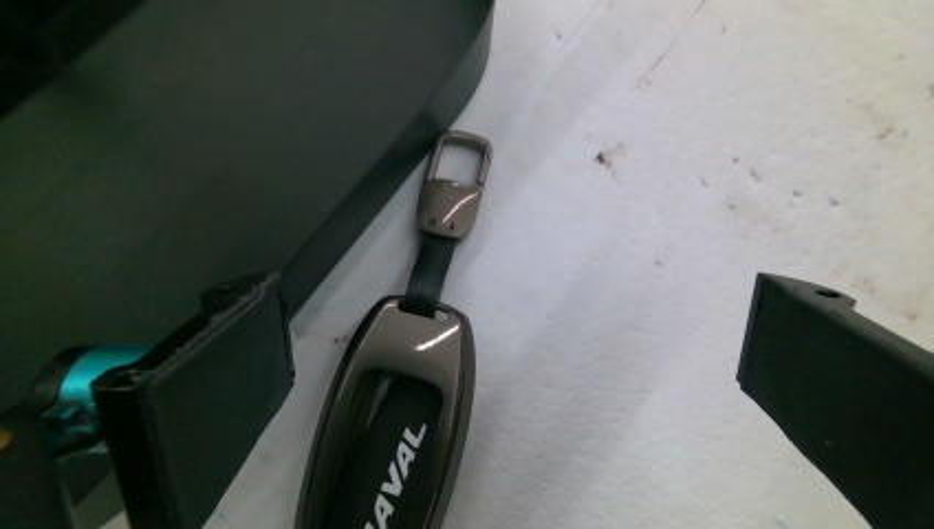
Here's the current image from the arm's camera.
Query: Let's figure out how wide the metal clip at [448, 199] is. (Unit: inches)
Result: Probably around 0.8 in.
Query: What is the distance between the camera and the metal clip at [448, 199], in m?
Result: The depth is 0.163 m.
